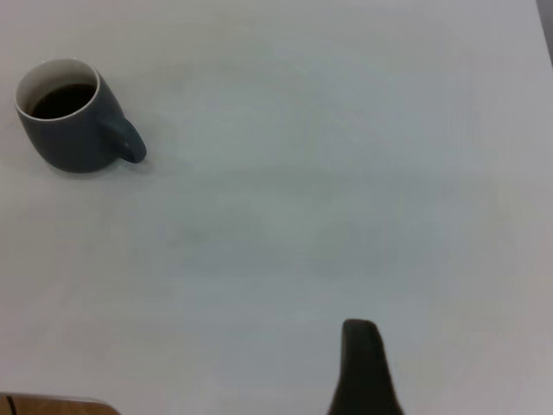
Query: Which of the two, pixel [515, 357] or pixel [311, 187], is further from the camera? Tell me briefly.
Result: Pixel [311, 187], it's more distant.
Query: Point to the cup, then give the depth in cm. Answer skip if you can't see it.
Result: [73, 137], 51.4 centimeters
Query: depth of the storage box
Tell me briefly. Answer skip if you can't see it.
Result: skip
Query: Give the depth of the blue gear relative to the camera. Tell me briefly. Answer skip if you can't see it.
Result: skip
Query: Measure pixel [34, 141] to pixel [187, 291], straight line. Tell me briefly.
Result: I'd say 21.8 centimeters.
